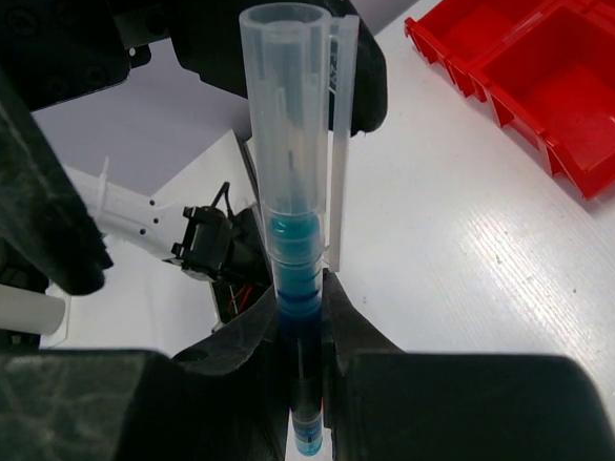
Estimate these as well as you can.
- Please tell me the depth of point [432, 309] as seen from the camera.
- 17.8 in
- depth of the blue pen at pixel [289, 134]
- 2.3 in
- How far is point [469, 319] away from the blue pen at pixel [289, 134]?
- 16.5 in
- How much farther than point [324, 120] is point [210, 235] from the camera?
- 18.2 in
- What depth does the camera see point [432, 39] at?
- 19.8 in
- How far does point [197, 202] lie from the point of view of this shot?
- 30.1 in
- Of point [299, 203] and point [469, 319], which has the smaller depth?
- point [299, 203]
